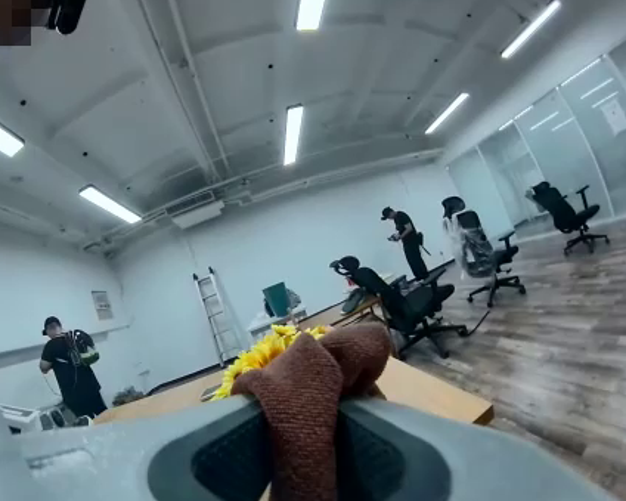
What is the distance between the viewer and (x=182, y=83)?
197.1cm

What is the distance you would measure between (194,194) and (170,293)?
1.891 m

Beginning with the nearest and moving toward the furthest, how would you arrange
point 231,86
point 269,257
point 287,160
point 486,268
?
point 486,268
point 231,86
point 287,160
point 269,257

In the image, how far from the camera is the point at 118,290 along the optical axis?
344.1 centimetres

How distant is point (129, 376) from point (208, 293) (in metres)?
2.067

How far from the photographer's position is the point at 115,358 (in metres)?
2.643

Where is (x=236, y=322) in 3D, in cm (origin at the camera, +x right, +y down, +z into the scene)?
(-137.0, 128.7, 373.5)

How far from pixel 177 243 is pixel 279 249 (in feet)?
6.481

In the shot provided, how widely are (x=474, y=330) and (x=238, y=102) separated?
12.372 ft

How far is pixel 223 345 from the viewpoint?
11.799ft

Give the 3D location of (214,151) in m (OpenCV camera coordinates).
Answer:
(-1.553, -1.621, 3.311)

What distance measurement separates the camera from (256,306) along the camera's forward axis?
3850 millimetres

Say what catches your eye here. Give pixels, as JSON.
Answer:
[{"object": "brown cloth", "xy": [304, 438]}, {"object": "flowers", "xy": [259, 346]}]

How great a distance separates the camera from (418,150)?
15.048 ft

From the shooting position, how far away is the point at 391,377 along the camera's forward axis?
364 millimetres

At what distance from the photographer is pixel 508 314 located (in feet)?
5.253

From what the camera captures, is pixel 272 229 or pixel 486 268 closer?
pixel 486 268

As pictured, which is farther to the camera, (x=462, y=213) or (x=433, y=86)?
(x=433, y=86)
